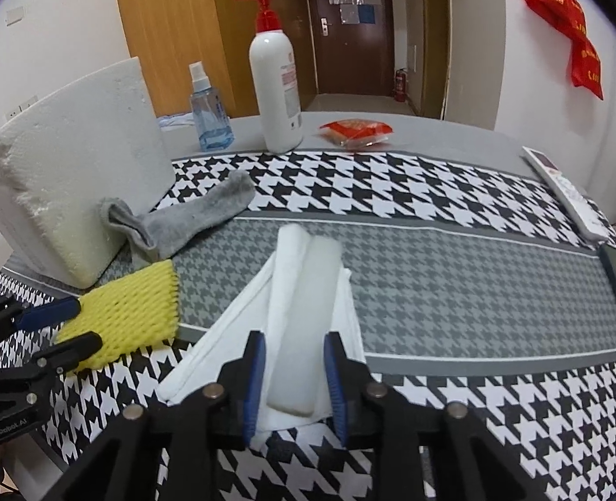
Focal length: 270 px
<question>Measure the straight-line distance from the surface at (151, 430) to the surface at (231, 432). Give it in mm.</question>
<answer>25 millimetres.</answer>
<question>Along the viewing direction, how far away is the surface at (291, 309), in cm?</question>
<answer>13.7 centimetres.</answer>
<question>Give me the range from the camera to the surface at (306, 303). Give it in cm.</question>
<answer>13.9 centimetres.</answer>
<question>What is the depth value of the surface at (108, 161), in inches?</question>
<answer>7.1 inches.</answer>
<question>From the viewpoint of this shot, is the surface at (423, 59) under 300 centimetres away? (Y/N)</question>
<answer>Y.</answer>
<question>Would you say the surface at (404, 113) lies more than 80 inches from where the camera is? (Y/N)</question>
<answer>Y.</answer>
